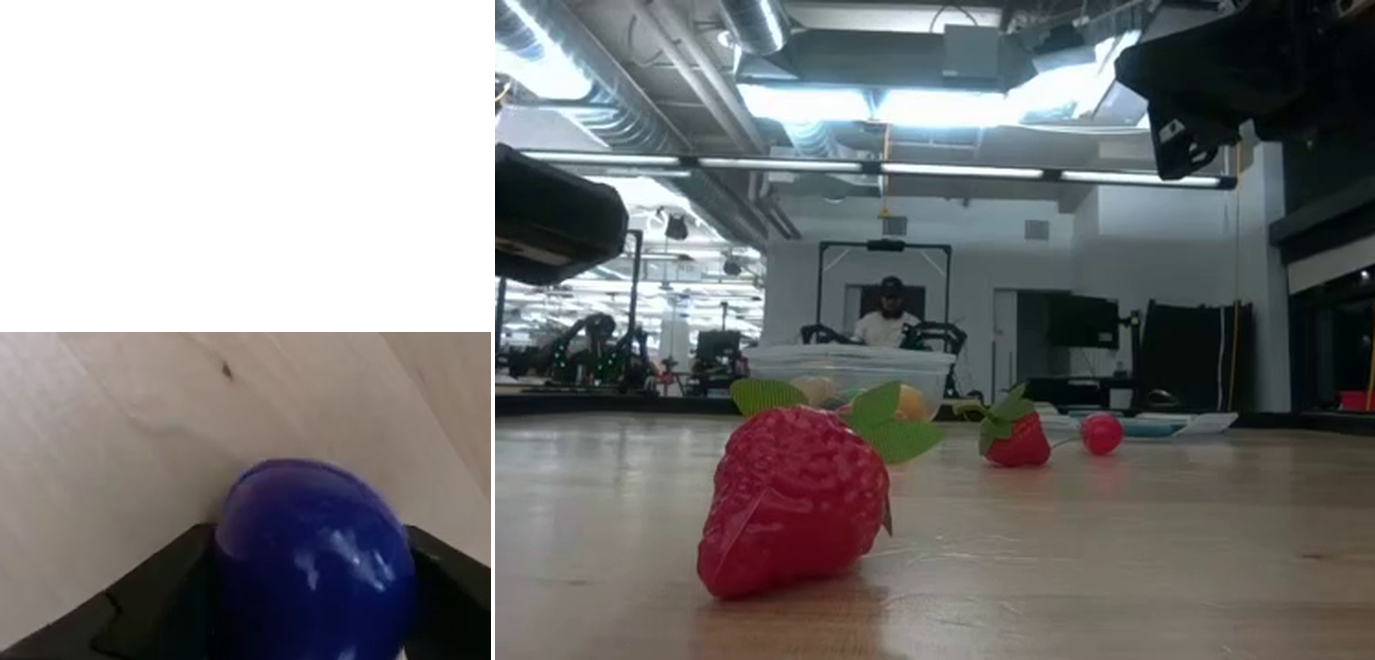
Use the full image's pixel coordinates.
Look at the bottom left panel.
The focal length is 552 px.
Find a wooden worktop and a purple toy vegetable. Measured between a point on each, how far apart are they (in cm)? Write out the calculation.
Wooden worktop: pixel (38, 349), depth: about 9.1 cm
Purple toy vegetable: pixel (311, 594), depth: about 8.0 cm
Difference across the image: about 5.8 cm
Depth difference = 9.1 - 8.0 = 1.1 cm
Straight-line distance = sqrt(difference across the image^2 + depth difference^2) = sqrt(5.8^2 + 1.1^2) = 5.9 cm
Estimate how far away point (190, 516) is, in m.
0.101
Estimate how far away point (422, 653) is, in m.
0.087
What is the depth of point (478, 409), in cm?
10.1
